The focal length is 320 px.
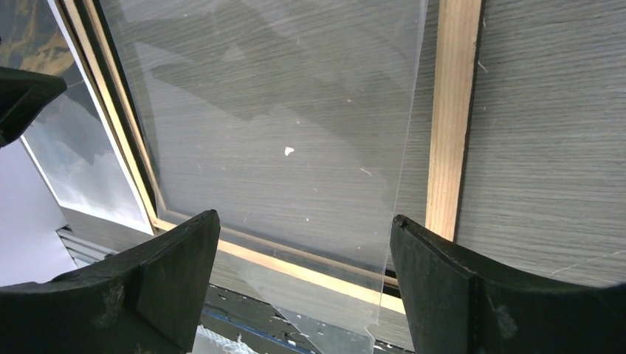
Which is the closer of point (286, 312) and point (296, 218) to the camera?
point (296, 218)

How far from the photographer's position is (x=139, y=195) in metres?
0.409

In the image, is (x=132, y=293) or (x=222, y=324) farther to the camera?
(x=222, y=324)

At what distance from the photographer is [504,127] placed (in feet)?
0.554

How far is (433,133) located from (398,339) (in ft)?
0.650

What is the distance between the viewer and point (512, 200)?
0.183 metres

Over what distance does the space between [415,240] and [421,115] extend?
10.1 centimetres

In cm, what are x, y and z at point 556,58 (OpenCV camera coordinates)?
(11.4, -5.6, 14.5)

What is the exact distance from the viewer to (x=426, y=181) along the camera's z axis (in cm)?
20.5

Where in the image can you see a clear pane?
(280, 110)

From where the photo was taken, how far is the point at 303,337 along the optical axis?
0.367 metres

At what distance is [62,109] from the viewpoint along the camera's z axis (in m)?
0.413

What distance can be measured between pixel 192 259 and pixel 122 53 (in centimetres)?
27.7

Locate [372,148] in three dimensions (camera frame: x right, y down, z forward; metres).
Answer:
(0.042, -0.022, 0.214)

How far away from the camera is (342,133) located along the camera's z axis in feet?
0.723

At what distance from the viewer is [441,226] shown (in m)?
0.209

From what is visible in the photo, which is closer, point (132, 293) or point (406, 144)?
point (132, 293)

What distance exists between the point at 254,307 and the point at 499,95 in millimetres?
346
